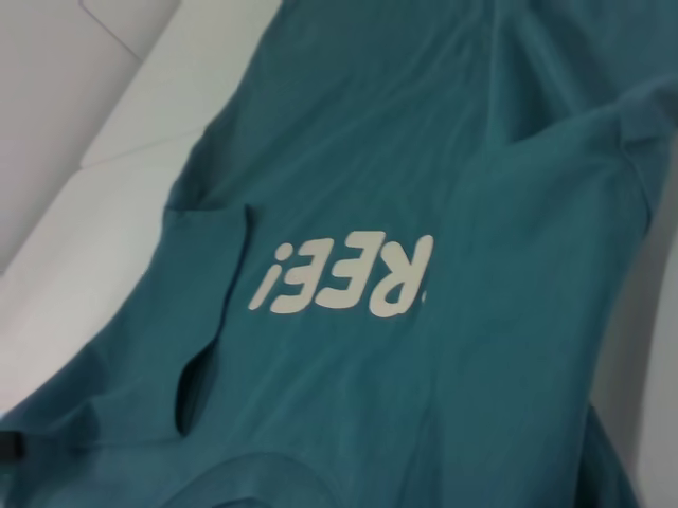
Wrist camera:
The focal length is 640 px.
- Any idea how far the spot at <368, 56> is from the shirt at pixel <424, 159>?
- 162 millimeters
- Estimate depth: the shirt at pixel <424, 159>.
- 394 millimeters
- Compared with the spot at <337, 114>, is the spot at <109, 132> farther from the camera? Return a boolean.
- True
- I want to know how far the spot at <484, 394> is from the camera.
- 250 millimeters
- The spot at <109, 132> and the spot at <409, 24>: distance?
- 540 millimeters
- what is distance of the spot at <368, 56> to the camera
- 517 millimeters
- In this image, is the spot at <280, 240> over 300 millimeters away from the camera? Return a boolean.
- True
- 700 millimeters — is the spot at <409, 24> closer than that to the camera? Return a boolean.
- True
